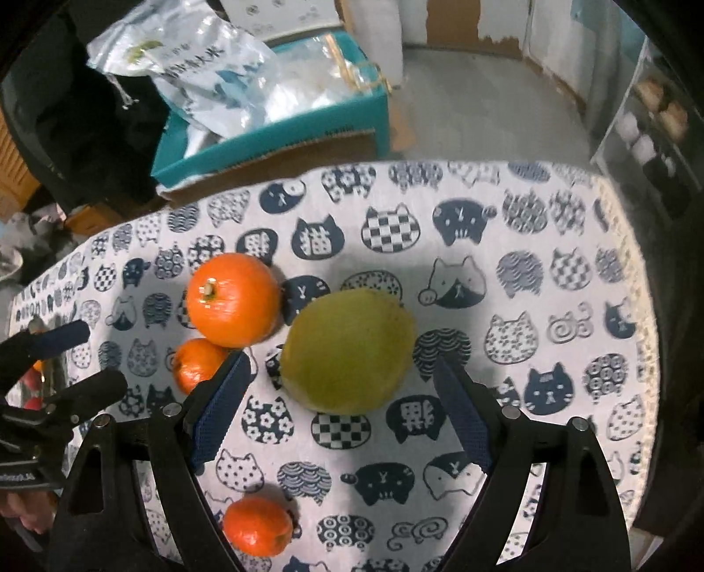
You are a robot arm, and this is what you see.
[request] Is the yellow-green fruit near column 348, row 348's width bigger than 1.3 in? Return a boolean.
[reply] True
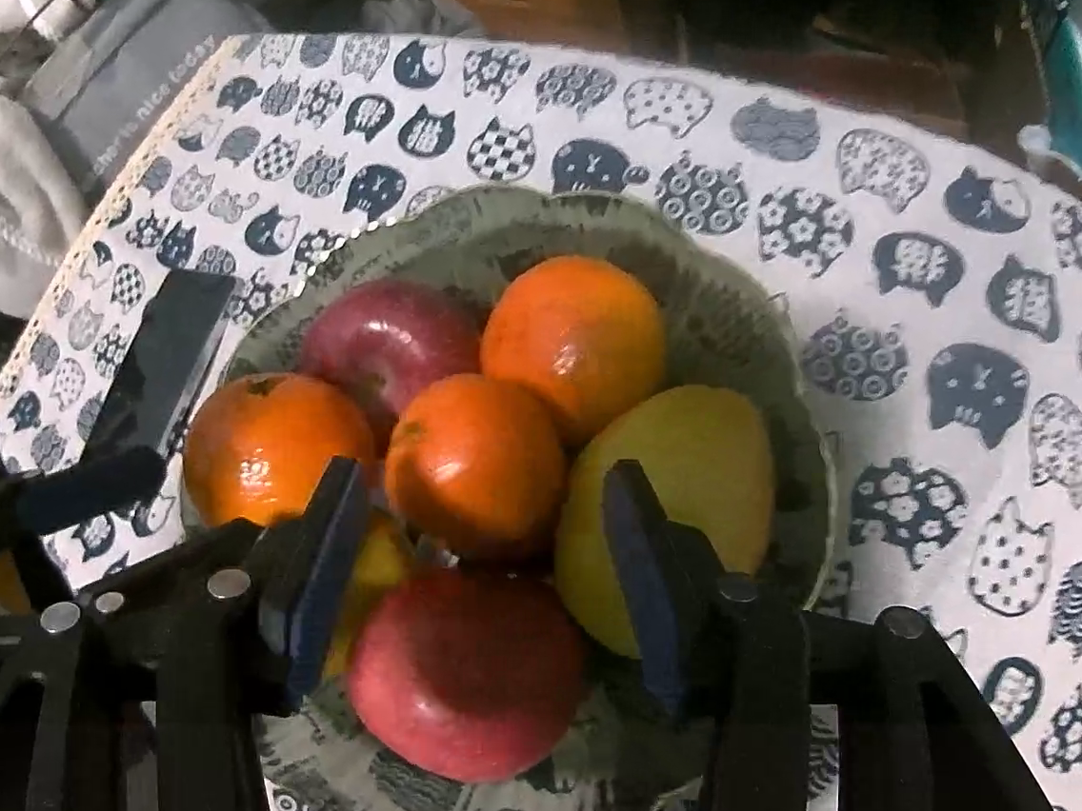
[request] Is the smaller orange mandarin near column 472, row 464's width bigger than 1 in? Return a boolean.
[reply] True
